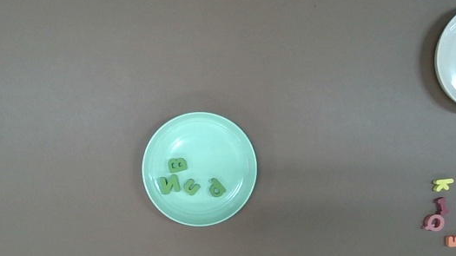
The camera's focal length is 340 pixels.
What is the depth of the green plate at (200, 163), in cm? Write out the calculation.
Actual size ≈ 20.1 cm
Opposite edges: (199, 112), (199, 226)
Size in the image = 226 - 112 = 114 px
Distance = focal length · actual size / size in the image = 340 · 20.1 / 114 = 59.9 cm
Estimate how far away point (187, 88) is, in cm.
60.2
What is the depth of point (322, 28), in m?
0.607
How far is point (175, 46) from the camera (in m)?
0.596
